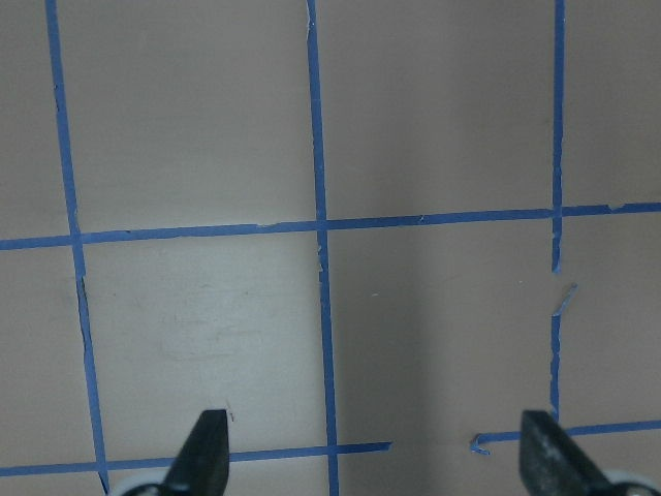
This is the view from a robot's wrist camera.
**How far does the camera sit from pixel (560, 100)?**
47.6 centimetres

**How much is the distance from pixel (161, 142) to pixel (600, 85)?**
43.7 centimetres

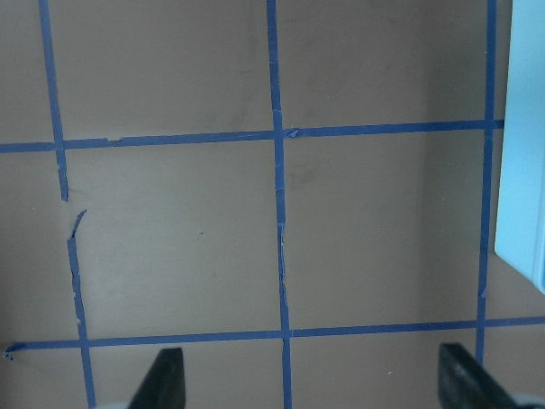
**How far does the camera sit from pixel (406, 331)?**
51.0 centimetres

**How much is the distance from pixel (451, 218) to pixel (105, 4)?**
45.3 centimetres

